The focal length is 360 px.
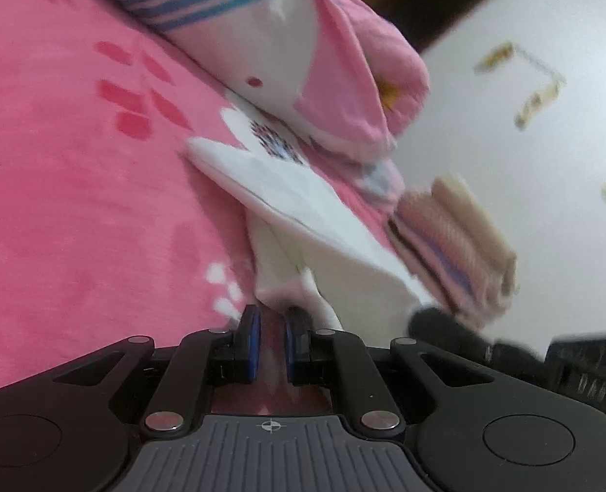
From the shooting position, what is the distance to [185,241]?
16.8 centimetres

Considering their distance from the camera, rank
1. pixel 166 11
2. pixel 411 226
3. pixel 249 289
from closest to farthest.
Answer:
pixel 249 289 → pixel 166 11 → pixel 411 226

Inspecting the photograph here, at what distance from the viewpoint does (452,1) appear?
196.2cm

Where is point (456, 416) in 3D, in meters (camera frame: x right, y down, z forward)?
(0.031, 0.034, 0.062)

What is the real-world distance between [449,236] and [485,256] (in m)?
0.08

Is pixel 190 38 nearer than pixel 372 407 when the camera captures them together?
No

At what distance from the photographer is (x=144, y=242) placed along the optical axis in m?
0.14

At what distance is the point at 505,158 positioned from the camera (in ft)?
5.08

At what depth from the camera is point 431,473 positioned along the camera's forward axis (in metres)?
0.05

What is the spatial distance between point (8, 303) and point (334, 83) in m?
0.50

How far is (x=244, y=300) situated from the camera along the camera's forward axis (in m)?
0.18

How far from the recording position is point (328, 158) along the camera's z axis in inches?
26.45

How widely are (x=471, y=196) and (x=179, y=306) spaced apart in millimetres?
666

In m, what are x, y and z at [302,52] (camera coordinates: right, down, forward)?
(0.003, -0.255, 0.437)

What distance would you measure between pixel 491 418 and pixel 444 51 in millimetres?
2365

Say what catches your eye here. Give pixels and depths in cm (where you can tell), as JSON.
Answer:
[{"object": "rolled quilt", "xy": [262, 7], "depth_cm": 37.1}, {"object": "pink bed cover", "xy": [28, 202], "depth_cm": 9.8}, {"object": "white garment", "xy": [310, 217]}]

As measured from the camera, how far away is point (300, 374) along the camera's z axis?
0.334ft

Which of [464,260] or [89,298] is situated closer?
[89,298]
